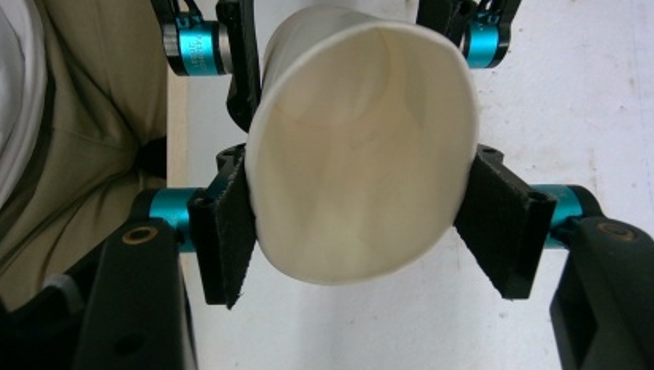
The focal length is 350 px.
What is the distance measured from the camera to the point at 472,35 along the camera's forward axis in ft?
0.331

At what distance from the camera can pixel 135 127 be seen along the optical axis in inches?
13.17

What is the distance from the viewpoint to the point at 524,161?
0.223 meters

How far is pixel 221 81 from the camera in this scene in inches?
8.44

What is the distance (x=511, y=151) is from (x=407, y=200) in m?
0.152

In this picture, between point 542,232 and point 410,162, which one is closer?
point 542,232

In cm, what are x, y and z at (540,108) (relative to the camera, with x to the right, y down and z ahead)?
(14.1, -5.0, 22.6)

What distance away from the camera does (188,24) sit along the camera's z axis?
0.307 feet

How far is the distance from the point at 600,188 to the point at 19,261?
43.5 cm

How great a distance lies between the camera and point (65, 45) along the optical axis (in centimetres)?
30.4

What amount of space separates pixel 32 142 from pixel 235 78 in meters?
0.271

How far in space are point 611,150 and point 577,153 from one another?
25 millimetres

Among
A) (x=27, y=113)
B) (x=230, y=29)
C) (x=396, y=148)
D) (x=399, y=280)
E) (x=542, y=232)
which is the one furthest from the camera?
(x=27, y=113)

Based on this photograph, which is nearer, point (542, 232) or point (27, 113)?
point (542, 232)

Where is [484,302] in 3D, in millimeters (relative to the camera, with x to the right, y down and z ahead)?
(99, 74, 214)

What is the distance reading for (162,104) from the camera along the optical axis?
1.073 feet

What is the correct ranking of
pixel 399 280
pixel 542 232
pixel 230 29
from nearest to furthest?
pixel 542 232 < pixel 230 29 < pixel 399 280

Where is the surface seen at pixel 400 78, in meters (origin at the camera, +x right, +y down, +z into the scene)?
(0.024, -0.034, 0.111)

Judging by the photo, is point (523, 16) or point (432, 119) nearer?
point (432, 119)

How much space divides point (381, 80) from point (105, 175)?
0.297 meters

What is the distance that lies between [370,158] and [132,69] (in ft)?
0.958

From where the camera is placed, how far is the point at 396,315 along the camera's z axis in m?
0.210

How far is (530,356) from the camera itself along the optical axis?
0.214 m
